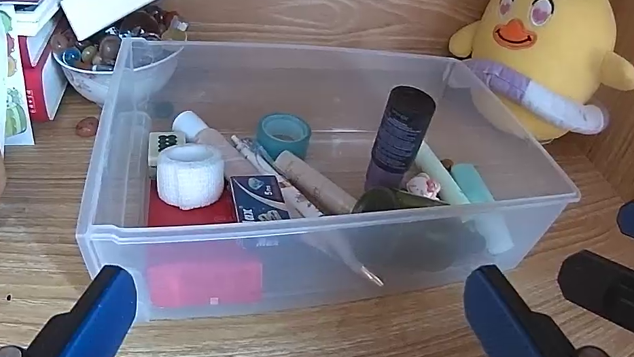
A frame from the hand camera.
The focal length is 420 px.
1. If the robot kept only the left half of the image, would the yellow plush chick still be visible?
No
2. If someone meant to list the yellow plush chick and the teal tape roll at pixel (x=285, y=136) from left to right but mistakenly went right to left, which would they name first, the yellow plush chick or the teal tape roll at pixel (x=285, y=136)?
The yellow plush chick
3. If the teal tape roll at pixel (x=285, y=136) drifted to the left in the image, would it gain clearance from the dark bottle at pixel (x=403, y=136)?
Yes
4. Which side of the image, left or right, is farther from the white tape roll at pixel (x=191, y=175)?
Right
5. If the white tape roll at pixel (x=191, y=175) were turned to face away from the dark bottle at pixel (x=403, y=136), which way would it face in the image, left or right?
Left
